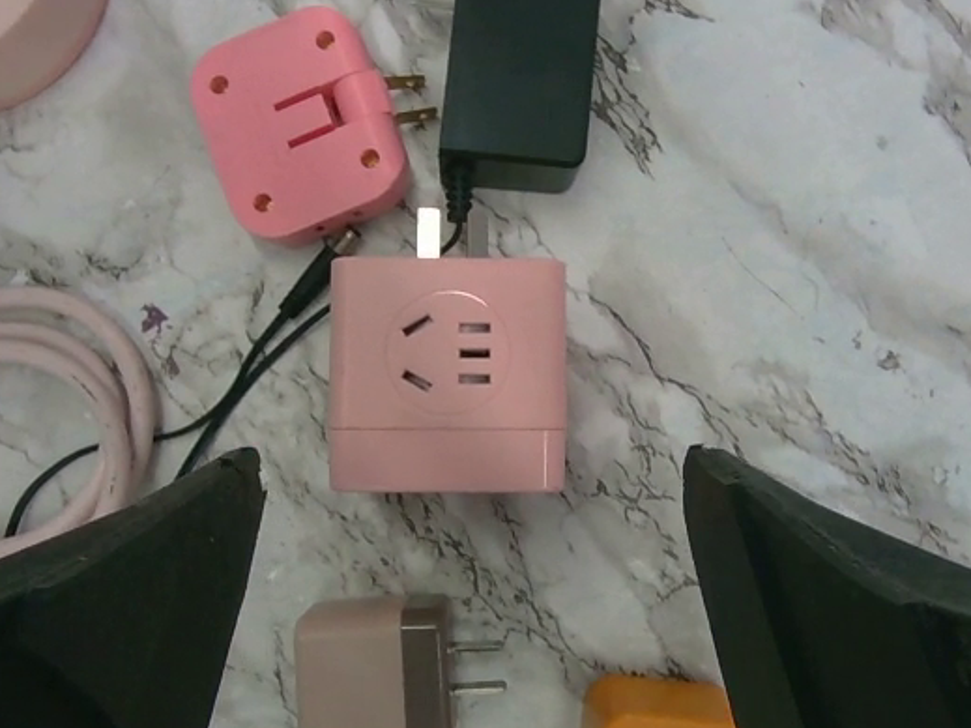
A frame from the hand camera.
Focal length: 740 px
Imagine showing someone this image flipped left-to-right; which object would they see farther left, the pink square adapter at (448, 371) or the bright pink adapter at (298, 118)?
the pink square adapter

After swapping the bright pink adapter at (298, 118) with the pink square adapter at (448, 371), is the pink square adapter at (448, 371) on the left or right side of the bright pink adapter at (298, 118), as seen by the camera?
left

